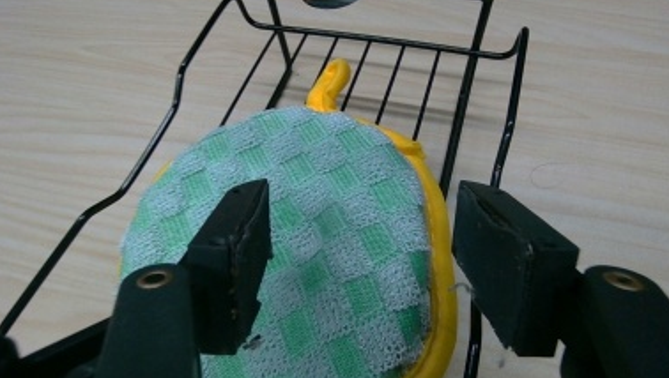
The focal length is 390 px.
What's the distance to the spot at pixel (57, 99) from the camera position?
(a) 49.3 centimeters (b) 25.7 centimeters (c) 94.6 centimeters
b
What's the distance to the spot at pixel (577, 212) from the camera position?
(a) 27.5 centimeters (b) 17.7 centimeters
b
Could you estimate how much farther the spot at pixel (643, 129) is from the camera than the spot at pixel (301, 301)?
(a) 16.6 centimeters (b) 59.1 centimeters (c) 31.3 centimeters (d) 8.8 centimeters
d
Would you say the spot at pixel (609, 184) sits under 30 centimeters away from the camera?
(a) No (b) Yes
b
For the spot at pixel (618, 226) and the spot at pixel (466, 0), which is farther from the camera?
(a) the spot at pixel (466, 0) (b) the spot at pixel (618, 226)
a
What's the spatial distance between the spot at pixel (609, 184) and the spot at pixel (301, 301)?
(a) 5.6 centimeters (b) 16.2 centimeters (c) 3.3 centimeters (d) 9.5 centimeters
b
